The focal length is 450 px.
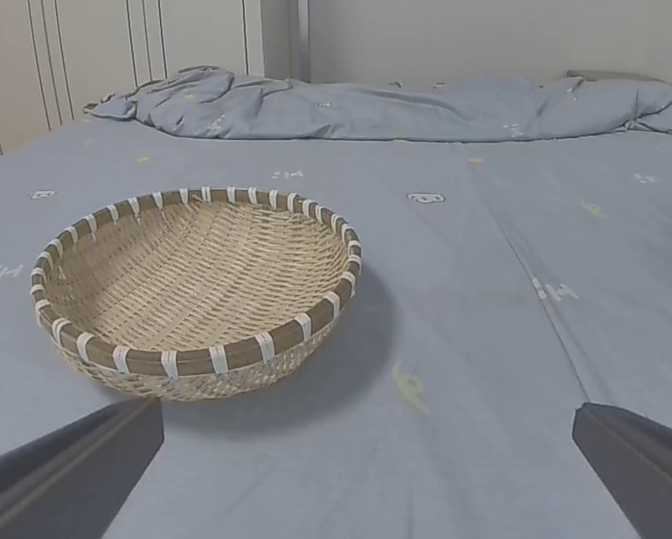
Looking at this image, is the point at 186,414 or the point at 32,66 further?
the point at 32,66

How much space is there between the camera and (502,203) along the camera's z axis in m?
0.603

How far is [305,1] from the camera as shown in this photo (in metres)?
1.627

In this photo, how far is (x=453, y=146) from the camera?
818 millimetres

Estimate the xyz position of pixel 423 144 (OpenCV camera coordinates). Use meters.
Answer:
(0.166, -0.235, 0.830)

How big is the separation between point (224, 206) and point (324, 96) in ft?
1.870

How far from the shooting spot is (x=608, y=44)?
1.628 m

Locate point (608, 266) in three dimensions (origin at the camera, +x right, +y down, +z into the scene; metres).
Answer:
(0.303, 0.006, 0.459)

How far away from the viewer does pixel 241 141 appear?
2.859ft

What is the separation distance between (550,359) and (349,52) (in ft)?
5.611

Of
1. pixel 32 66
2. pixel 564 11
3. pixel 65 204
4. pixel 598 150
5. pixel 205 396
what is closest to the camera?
pixel 205 396

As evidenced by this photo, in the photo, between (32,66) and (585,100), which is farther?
(32,66)

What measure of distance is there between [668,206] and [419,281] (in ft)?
1.435

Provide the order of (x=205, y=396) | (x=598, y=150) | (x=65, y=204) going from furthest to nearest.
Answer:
(x=598, y=150) → (x=65, y=204) → (x=205, y=396)

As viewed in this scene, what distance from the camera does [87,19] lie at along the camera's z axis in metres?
1.257

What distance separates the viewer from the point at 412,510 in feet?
0.856

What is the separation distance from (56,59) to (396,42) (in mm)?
1323

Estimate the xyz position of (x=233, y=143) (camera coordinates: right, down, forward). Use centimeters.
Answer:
(-20.4, -24.3, 86.3)

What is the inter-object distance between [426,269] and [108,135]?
83.1 cm

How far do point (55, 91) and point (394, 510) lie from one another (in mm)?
1727

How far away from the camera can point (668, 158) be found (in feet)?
2.443

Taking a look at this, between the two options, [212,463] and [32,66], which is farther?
[32,66]

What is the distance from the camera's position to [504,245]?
1.675 ft
